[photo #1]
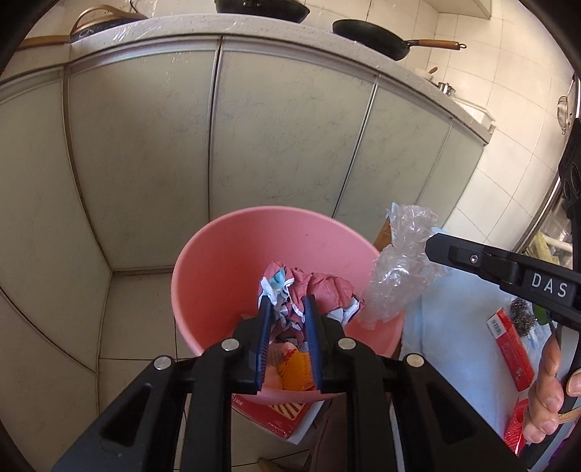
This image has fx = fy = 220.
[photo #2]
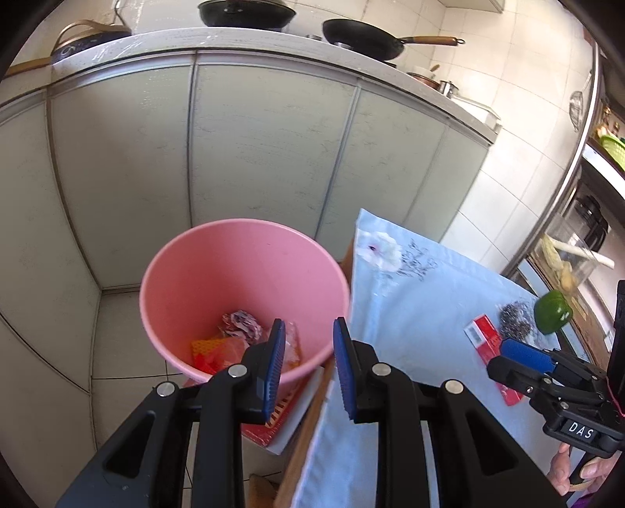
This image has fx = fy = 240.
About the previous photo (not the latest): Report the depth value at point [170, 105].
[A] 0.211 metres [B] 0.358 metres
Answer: B
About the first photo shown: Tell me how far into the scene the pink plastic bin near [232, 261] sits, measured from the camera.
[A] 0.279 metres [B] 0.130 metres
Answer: A
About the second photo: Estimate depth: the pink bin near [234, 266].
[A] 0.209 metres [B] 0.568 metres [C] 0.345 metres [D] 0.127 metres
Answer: C
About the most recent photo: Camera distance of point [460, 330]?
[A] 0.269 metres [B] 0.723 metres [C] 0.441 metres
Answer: A
